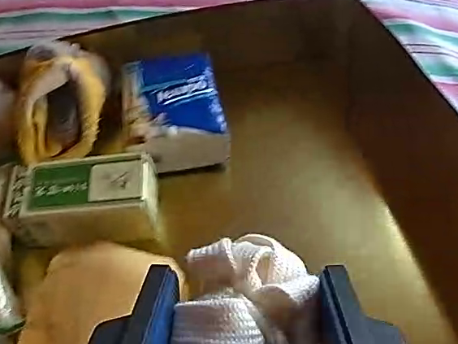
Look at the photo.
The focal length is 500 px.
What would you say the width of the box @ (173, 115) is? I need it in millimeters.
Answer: 52 millimeters.
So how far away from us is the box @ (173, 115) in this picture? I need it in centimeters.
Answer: 25.6 centimeters.
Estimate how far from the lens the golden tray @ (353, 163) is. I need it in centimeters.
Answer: 28.1 centimeters.
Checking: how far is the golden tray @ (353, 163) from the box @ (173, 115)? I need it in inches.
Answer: 4.1 inches.
